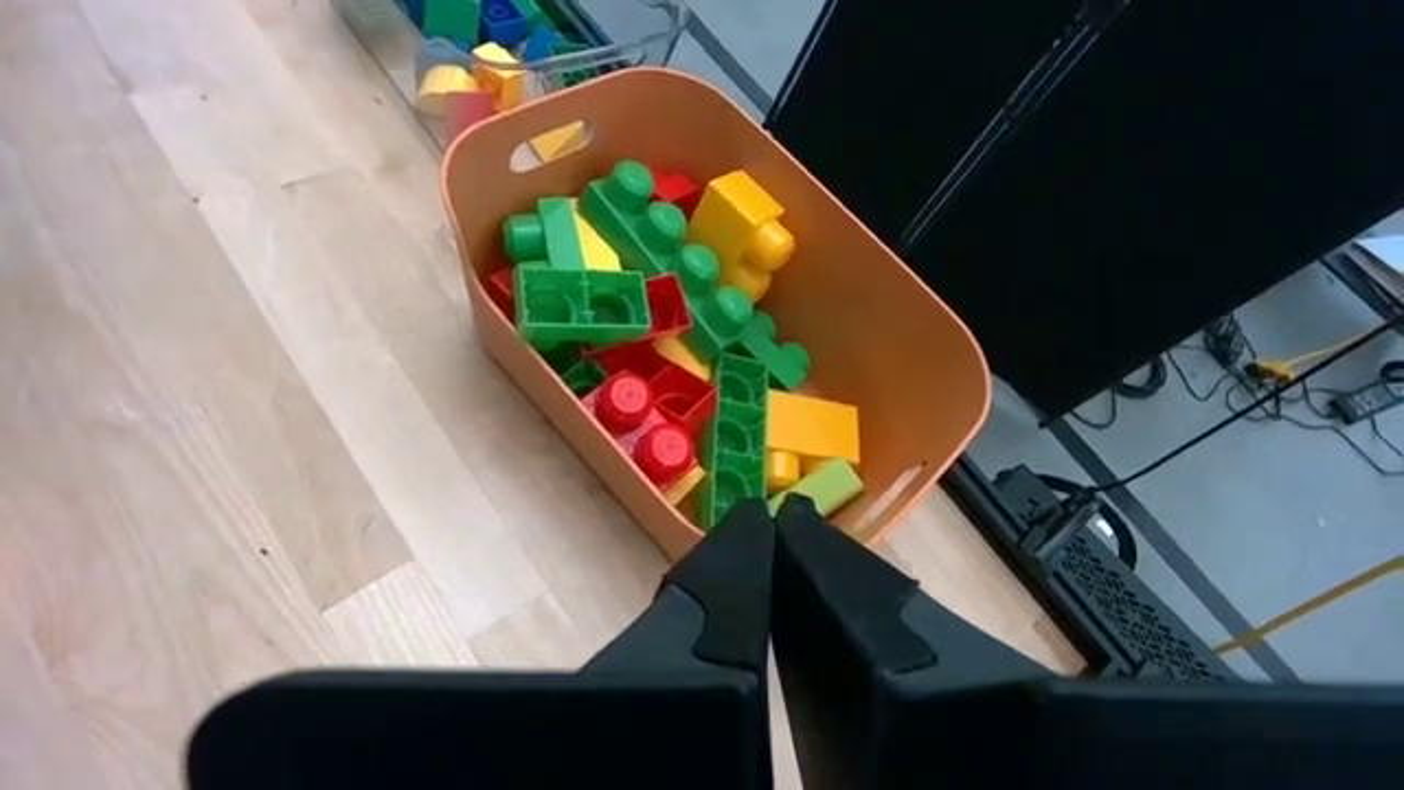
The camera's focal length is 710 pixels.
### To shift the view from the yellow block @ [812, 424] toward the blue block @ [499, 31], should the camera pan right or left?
left

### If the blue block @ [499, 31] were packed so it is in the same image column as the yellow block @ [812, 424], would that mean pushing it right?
yes

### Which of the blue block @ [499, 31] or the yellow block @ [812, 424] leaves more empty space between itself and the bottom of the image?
the blue block

